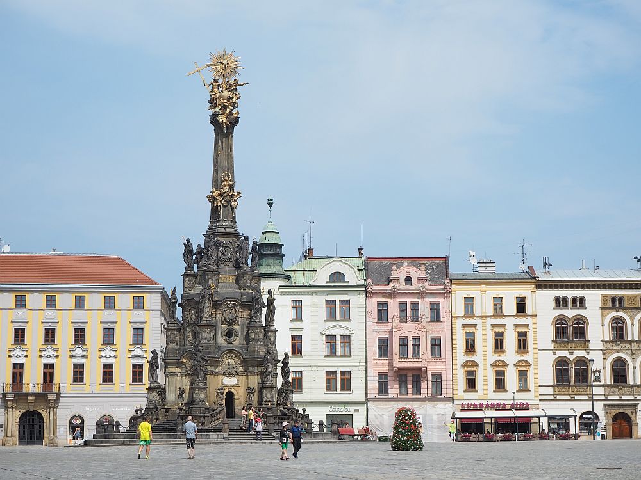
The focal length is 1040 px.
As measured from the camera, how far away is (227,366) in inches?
2229

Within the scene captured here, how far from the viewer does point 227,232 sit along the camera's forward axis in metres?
59.2

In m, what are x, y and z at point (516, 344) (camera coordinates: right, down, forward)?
(14.74, 7.89, 78.44)

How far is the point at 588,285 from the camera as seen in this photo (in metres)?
78.9

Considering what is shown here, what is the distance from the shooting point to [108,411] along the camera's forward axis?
254ft

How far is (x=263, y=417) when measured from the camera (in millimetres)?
54281

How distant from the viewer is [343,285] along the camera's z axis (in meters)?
79.8

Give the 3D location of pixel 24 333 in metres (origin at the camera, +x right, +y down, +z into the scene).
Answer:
(-22.37, 7.08, 78.62)

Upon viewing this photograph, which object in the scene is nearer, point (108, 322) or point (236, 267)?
point (236, 267)

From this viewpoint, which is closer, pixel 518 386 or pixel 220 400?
pixel 220 400

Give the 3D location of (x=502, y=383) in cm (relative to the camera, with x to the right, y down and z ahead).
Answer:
(1362, 1079, 7812)

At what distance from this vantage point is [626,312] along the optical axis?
78938 millimetres

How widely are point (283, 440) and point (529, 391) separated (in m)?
44.9

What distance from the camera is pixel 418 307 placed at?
261 ft

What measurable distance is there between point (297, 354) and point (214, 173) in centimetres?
2264

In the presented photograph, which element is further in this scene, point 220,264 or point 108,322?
point 108,322

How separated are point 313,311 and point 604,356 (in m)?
22.2

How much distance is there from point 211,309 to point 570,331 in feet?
108

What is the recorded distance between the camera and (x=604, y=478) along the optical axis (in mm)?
25531

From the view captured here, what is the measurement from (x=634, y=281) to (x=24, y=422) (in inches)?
1849

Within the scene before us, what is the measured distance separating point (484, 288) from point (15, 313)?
35623 millimetres
